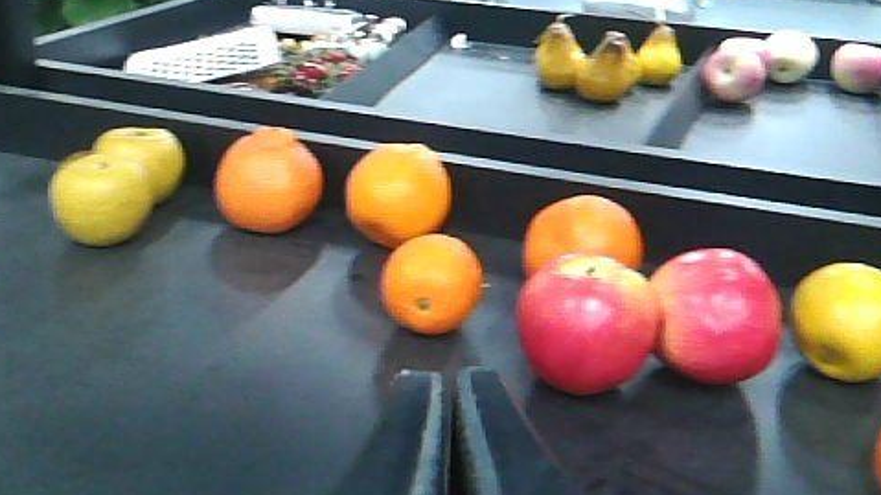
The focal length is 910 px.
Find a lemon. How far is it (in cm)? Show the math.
Pixel: (854, 313)
Opposite edges: (856, 264), (856, 381)
Size in the image = 381 - 264 = 117 px
Actual size: about 8.4 cm
Distance = focal length * actual size / size in the image = 910 * 8.4 / 117 = 65.3 cm
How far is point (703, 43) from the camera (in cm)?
154.1
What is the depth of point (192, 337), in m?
0.678
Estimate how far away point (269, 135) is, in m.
0.845
